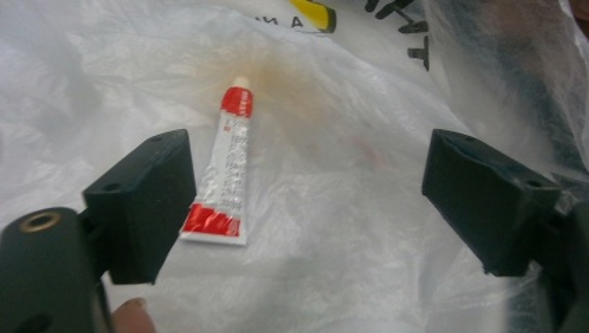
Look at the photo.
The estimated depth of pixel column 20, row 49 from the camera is 21.1 cm.
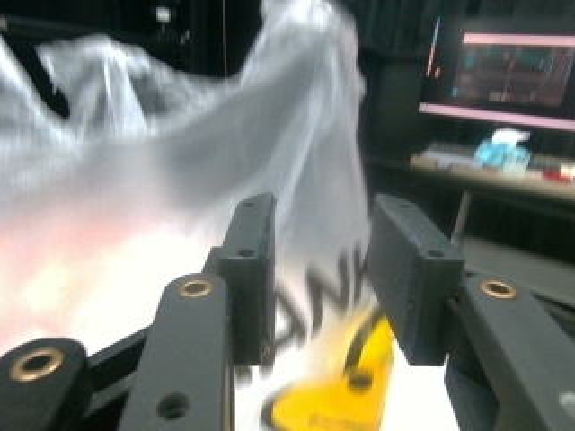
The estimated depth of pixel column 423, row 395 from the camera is 36.7 cm.
